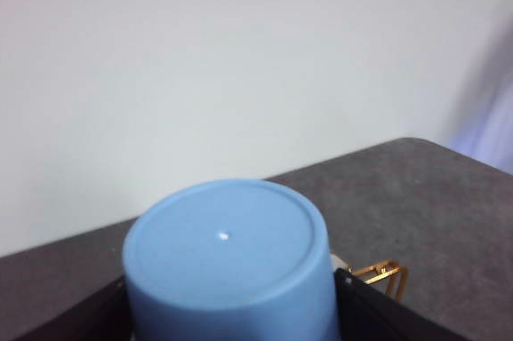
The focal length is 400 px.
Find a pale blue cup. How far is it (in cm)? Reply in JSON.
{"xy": [227, 261], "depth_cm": 9.8}
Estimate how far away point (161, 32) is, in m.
0.60
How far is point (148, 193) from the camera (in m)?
0.72
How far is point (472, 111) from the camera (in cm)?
110.2
